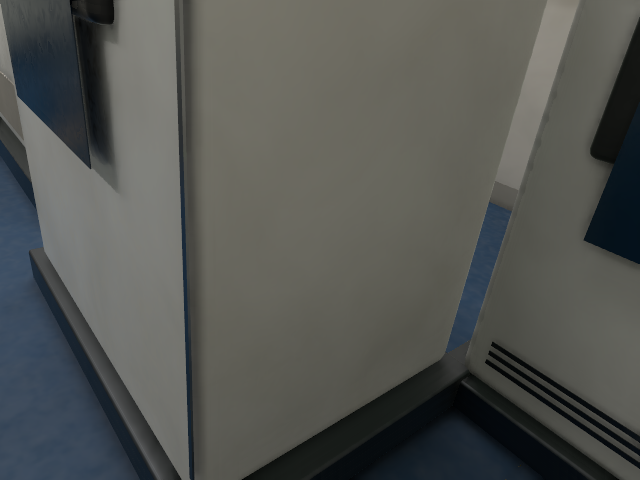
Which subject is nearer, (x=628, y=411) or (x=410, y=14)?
(x=410, y=14)

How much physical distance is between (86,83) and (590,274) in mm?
1067

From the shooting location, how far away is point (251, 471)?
0.988 meters

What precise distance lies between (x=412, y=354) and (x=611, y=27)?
82.3cm

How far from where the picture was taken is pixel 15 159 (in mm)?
2326

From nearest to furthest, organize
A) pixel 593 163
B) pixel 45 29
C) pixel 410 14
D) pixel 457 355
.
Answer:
pixel 410 14, pixel 45 29, pixel 593 163, pixel 457 355

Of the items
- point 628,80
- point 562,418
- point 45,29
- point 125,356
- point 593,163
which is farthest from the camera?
point 562,418

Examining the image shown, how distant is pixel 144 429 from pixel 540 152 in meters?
1.070

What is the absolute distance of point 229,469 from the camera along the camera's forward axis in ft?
3.062

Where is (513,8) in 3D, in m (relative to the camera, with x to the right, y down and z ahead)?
(0.354, -0.423, 0.887)

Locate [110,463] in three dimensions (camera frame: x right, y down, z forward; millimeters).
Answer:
(-488, 521, 1130)

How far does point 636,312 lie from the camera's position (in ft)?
3.251

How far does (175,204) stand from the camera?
0.662 metres

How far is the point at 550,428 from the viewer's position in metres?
1.209

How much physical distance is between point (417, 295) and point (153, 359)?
58.3cm

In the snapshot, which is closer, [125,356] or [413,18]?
[413,18]

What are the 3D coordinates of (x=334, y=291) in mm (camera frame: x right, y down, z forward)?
(27, 96, 906)

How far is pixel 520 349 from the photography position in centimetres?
122.1

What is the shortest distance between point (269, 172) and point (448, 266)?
2.040 feet

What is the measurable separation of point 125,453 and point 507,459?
957 mm

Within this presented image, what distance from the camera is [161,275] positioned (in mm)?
773

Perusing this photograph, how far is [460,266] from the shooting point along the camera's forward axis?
1195 millimetres
